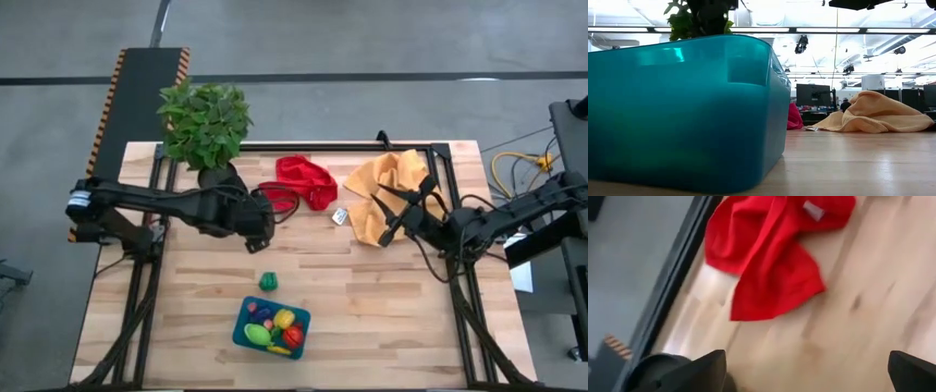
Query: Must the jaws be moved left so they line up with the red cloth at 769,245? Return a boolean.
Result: true
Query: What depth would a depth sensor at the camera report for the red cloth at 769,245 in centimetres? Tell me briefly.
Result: Its depth is about 34.0 centimeters.
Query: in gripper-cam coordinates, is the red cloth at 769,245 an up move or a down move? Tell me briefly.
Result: Shift up, then it points at the red cloth at 769,245.
